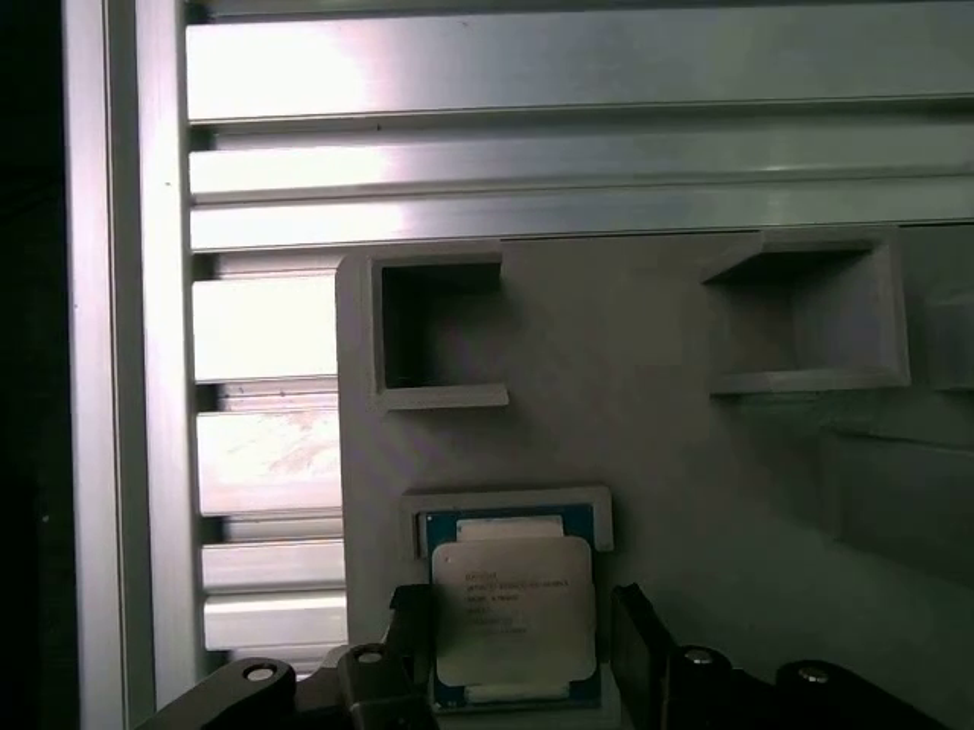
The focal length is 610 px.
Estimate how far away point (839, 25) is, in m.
0.188
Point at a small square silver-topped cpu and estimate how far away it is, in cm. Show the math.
Location: (515, 596)
Edges: (511, 538), (518, 687)
Apparent size = sqrt((518 - 511)^2 + (687 - 538)^2) = 149 px
True size: about 3.9 cm
Depth = focal length * true size / apparent size = 610 * 3.9 / 149 = 16.0 cm
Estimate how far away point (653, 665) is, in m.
0.114
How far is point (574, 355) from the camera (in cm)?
17.7
